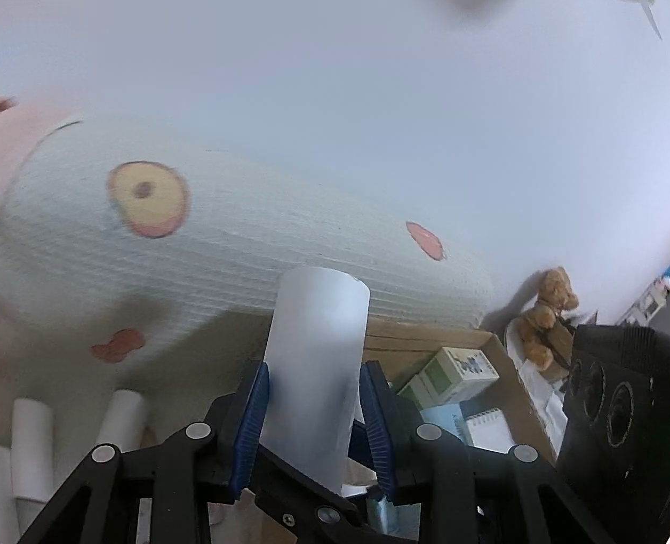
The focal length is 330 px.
<question>I'm trying to tell which is farther from the camera, the teddy bear near (548, 307) or the spot at (431, 347). Answer in a sentence.</question>
<answer>Of the two, the teddy bear near (548, 307) and the spot at (431, 347), the farther is the teddy bear near (548, 307).</answer>
<question>Work out how far the bolster near (241, 246) is from the camera's viewpoint. Answer in a sentence.</question>
<answer>The camera's distance to the bolster near (241, 246) comes out to 9.1 in.</answer>
<question>What depth would a depth sensor at the camera report for the spiral notepad near (487, 424)? Answer in a sentence.</question>
<answer>Looking through the camera, the spiral notepad near (487, 424) is about 12.4 in away.</answer>
<question>Please verify whether the lens is less than 10 in from the spot at (486, 184).</question>
<answer>no</answer>
<question>distance camera the carton near (455, 376)
Answer in a sentence.</question>
<answer>Along the camera's viewing axis, the carton near (455, 376) is 12.9 in out.</answer>
<question>Farther one, the spot at (431, 204) or the spot at (77, 409)? Answer in a sentence.</question>
<answer>Between the spot at (431, 204) and the spot at (77, 409), the one lying at greater depth is the spot at (431, 204).</answer>
<question>The carton near (455, 376) to the teddy bear near (548, 307), how far? Answer in a sentence.</question>
<answer>The segment joining the carton near (455, 376) and the teddy bear near (548, 307) has a length of 21.8 in.</answer>
<question>Tell me the distance between the bolster near (241, 246) and the spiral notepad near (487, 424). Answer in a sentence.</question>
<answer>The vector from the bolster near (241, 246) to the spiral notepad near (487, 424) has a length of 12.5 in.</answer>
